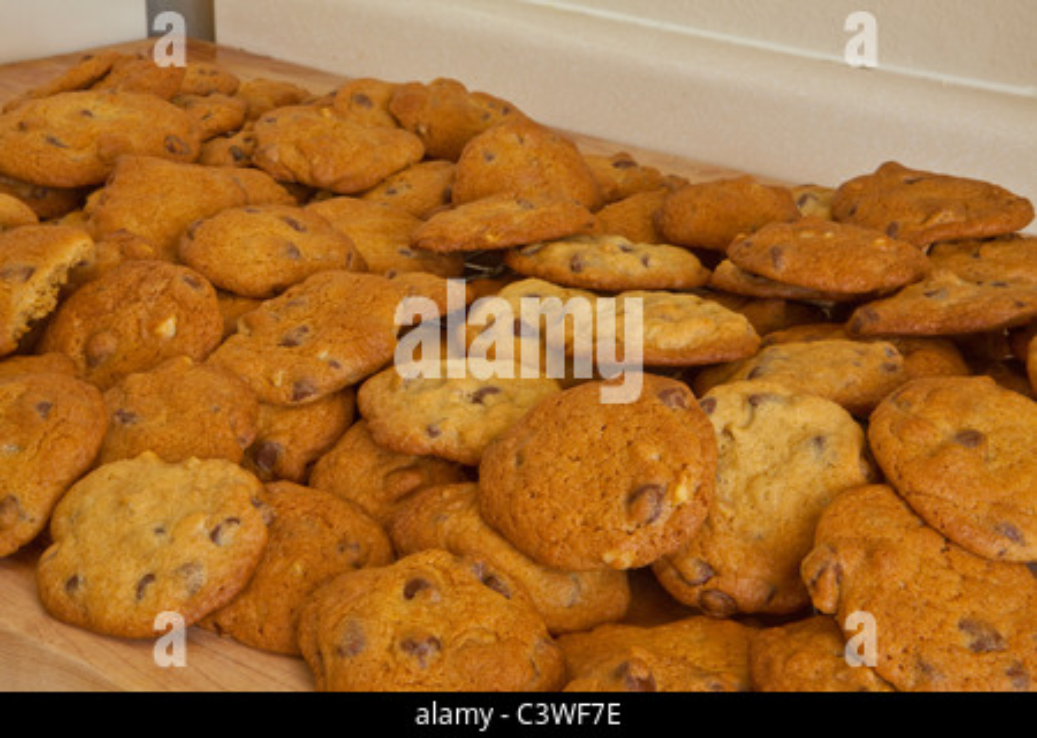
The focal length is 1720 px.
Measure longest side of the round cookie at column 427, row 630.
7.2 centimetres
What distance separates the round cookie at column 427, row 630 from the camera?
48.0 centimetres
